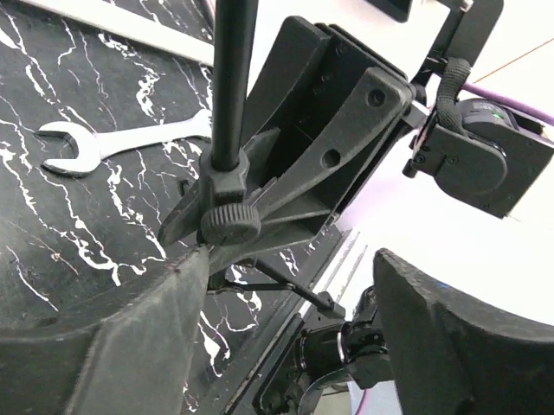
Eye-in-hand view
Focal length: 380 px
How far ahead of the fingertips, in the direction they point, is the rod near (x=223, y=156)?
Looks like 1.9 cm.

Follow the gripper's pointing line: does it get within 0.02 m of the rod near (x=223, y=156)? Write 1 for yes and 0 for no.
0

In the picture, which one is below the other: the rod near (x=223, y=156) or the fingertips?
In the picture, the fingertips are below the rod near (x=223, y=156).

